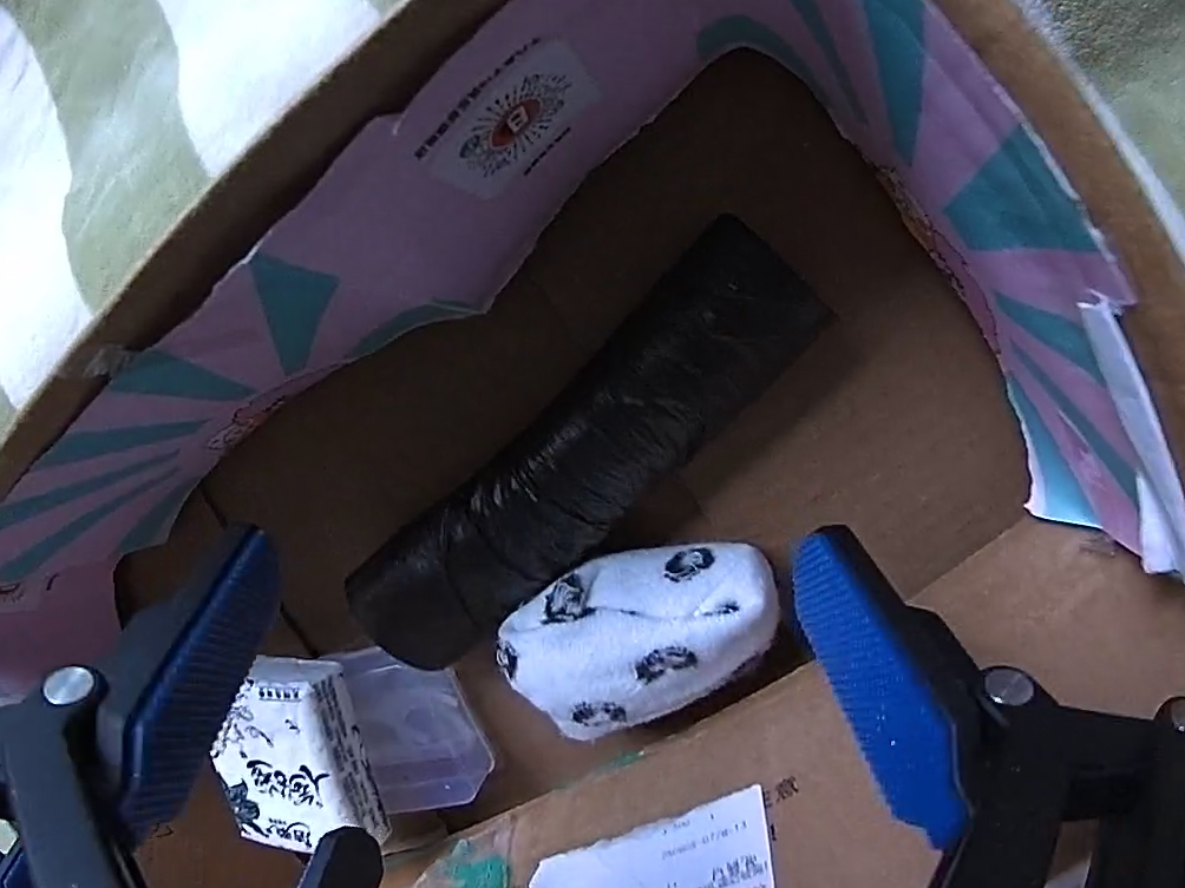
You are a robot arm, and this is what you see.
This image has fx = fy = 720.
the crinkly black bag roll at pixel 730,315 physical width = 3.0 centimeters
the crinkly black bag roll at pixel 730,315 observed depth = 15.3 centimeters
